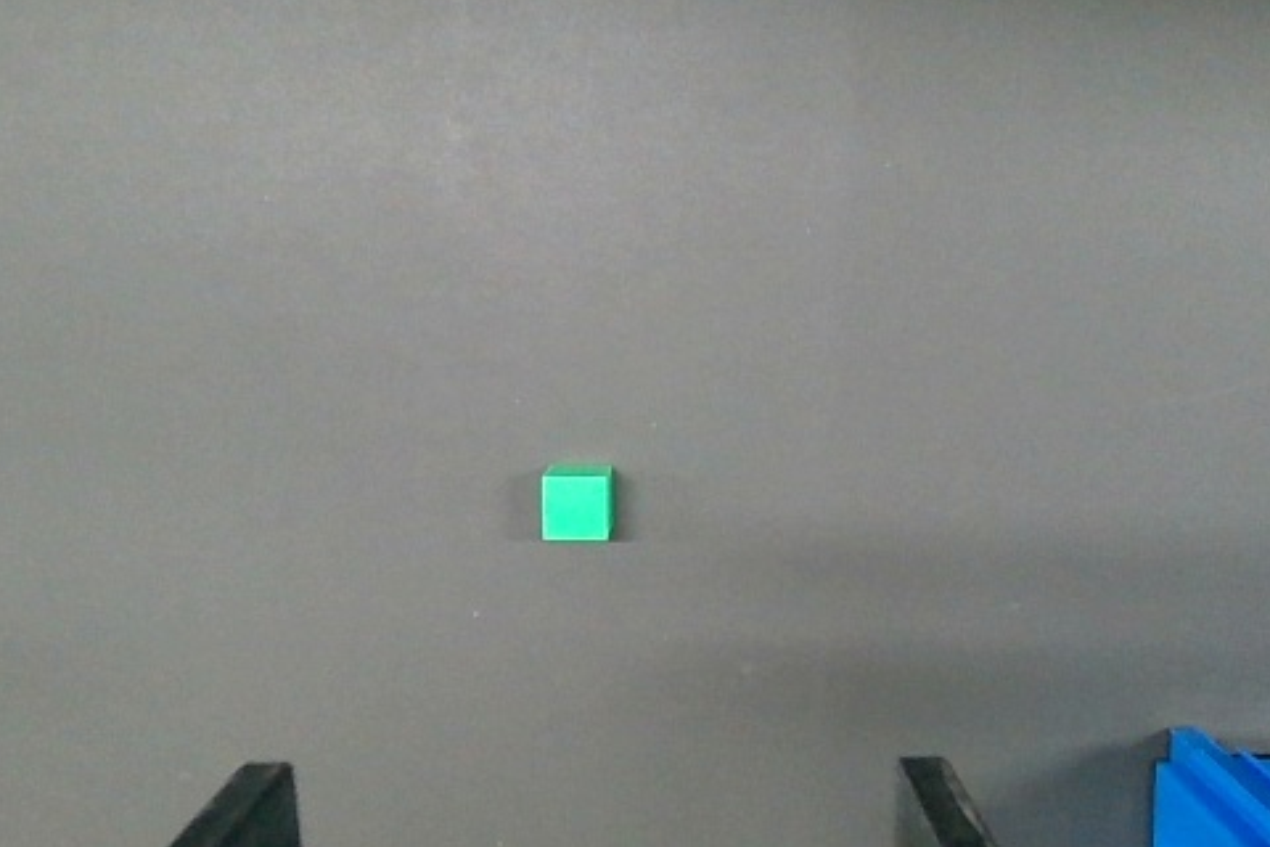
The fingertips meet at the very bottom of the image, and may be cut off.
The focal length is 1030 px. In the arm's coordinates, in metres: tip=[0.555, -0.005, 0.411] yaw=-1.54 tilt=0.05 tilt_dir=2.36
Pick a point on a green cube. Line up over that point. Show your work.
Green cube: at (578, 506)
Going straight down, the gripper lands at: (674, 461)
Gap right in the image ~ -0.051 m
Gap up in the image ~ -0.020 m
Image right, in the arm's axes = (cos(yaw), sin(yaw)) = (cos(-1.54), sin(-1.54)) = (0.031, -1.000)
Image up, in the arm's axes = (-sin(yaw), cos(yaw)) = (1.000, 0.031)
Move = gap right * image right + gap up * image up = -0.051 * (0.031, -1.000) + (-0.020) * (1.000, 0.031) = (-0.022, 0.050) m
Goal = tip + move = (0.555, -0.005) + (-0.022, 0.050) = (0.533, 0.045) m
Distance to move = sqrt((-0.022)**2 + 0.050**2) = 0.055 m
Lined up to begin with (within 0.02 m)? 0.055 >= 0.02, so no
